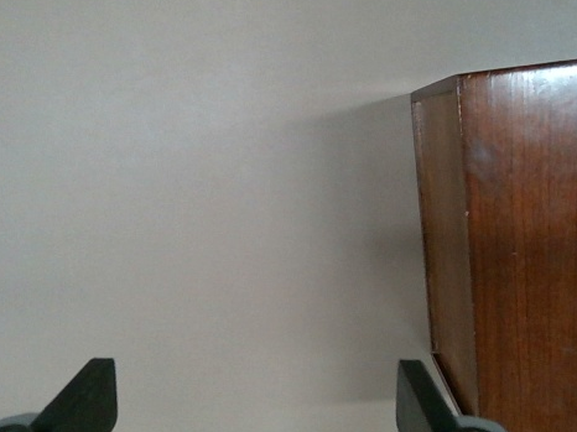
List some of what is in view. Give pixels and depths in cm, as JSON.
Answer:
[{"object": "box", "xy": [555, 263], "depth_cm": 39.9}]

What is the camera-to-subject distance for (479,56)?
573 millimetres

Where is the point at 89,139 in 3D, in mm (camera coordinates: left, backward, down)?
(262, -627, -101)

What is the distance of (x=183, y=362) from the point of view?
0.67 metres

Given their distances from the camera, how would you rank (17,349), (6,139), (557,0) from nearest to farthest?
(557,0) → (6,139) → (17,349)

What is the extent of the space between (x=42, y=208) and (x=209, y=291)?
0.25m

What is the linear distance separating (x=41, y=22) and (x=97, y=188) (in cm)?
22.3

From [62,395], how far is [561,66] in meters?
0.40

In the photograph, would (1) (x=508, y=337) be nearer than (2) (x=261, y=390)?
Yes

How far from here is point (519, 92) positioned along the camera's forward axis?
378 millimetres

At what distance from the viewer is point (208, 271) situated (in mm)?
646

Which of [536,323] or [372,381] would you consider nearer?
[536,323]

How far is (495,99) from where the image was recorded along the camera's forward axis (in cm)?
38.0

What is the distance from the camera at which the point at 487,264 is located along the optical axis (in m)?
0.40

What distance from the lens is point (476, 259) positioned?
40.4 centimetres

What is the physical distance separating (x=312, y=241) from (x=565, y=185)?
31.4 cm

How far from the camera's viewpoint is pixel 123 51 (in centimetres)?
60.3

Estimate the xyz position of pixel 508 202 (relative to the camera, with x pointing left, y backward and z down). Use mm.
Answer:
(-180, -394, -11)
